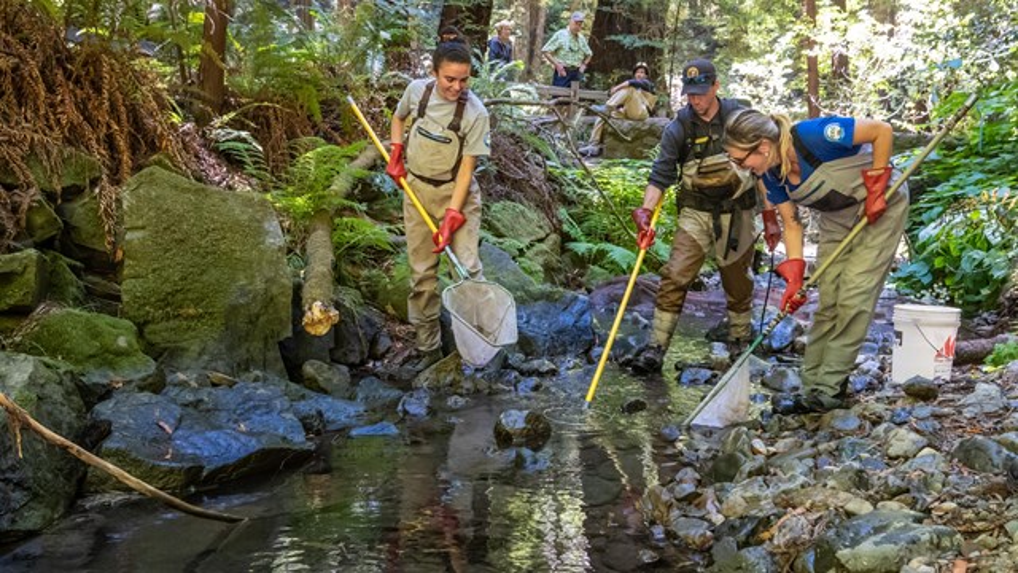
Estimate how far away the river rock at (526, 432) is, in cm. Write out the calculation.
Endpoints: (493, 429), (552, 429)
Actual span ≈ 34.0 cm
Span in pixels = 552 - 493 = 59 px
Focal length ≈ 930 px
Depth = focal length × actual span / span in pixels = 930 × 34.0 / 59 = 535.9 cm
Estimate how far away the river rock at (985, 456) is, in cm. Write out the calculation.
Endpoints: (955, 446), (1015, 466)
Actual span ≈ 27.7 cm
Span in pixels = √((1015 - 955)² + (466 - 446)²) = 63 px
Depth = focal length × actual span / span in pixels = 930 × 27.7 / 63 = 408.9 cm
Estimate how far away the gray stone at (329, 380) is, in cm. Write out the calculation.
Endpoints: (300, 371), (351, 384)
Actual span ≈ 37.5 cm
Span in pixels = √((351 - 300)² + (384 - 371)²) = 53 px
Depth = focal length × actual span / span in pixels = 930 × 37.5 / 53 = 658.0 cm
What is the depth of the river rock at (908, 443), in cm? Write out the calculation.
Endpoints: (884, 443), (927, 443)
Actual span ≈ 20.5 cm
Span in pixels = 927 - 884 = 43 px
Depth = focal length × actual span / span in pixels = 930 × 20.5 / 43 = 443.4 cm
